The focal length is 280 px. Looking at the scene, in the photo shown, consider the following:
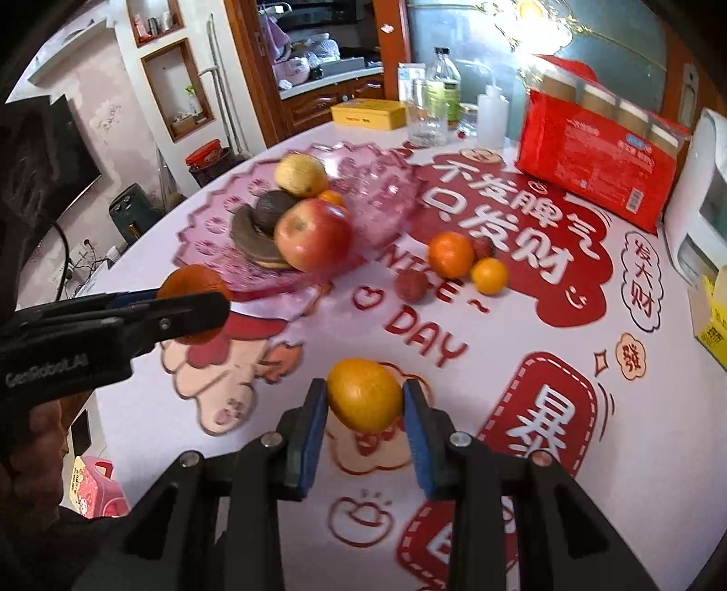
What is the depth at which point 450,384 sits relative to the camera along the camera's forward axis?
206 millimetres

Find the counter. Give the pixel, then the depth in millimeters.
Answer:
(500, 346), 219 millimeters

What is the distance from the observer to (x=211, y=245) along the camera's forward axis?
290 millimetres

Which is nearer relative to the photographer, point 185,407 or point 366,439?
point 366,439

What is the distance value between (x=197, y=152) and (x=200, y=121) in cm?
31.8

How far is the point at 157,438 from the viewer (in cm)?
19.5

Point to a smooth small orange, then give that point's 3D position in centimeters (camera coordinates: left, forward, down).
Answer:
(365, 393), at (-0.1, 10.6, 3.9)

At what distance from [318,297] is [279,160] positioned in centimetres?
23.2

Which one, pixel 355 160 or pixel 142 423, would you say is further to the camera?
pixel 355 160

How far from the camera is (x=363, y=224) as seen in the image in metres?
0.317

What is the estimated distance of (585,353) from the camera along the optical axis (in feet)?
0.652

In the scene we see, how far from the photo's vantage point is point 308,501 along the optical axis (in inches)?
6.33

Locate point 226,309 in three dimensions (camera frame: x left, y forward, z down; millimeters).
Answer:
(69, 128, 6)

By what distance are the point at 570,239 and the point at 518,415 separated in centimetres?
25.4

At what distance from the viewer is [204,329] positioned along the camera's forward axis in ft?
0.389

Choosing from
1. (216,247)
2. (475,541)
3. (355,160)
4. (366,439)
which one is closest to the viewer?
(475,541)

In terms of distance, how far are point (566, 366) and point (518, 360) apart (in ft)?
0.166

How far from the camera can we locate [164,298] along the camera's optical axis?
100 mm

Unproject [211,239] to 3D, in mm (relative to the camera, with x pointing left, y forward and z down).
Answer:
(182, 296, -70)
